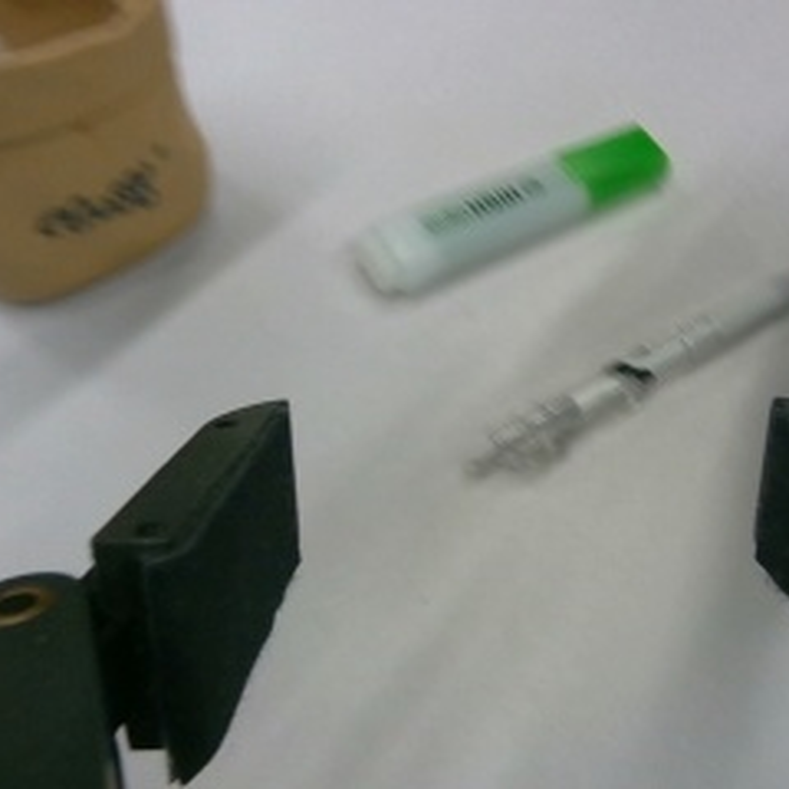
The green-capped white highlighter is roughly 1.0 in across.
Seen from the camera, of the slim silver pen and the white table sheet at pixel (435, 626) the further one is the slim silver pen.
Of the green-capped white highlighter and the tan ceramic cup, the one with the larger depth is the green-capped white highlighter.
